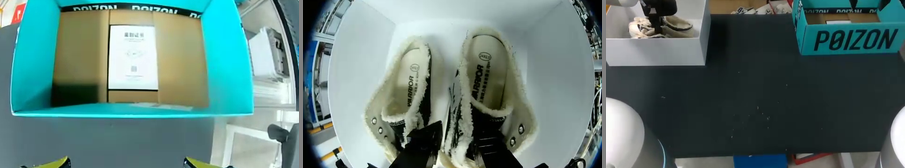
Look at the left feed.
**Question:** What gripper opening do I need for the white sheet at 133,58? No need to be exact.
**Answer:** 113 mm

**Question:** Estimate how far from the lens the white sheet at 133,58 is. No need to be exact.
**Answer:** 348 mm

